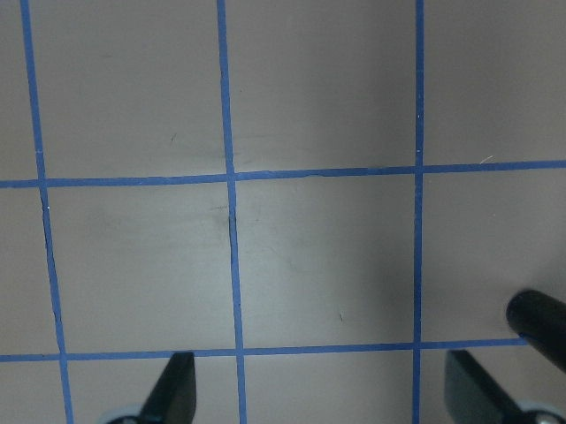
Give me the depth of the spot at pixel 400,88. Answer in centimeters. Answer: 51.2
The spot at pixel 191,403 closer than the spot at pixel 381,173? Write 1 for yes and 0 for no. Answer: 1
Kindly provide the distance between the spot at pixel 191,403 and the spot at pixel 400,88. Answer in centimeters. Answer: 46.6
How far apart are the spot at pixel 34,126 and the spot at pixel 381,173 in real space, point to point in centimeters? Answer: 44.7
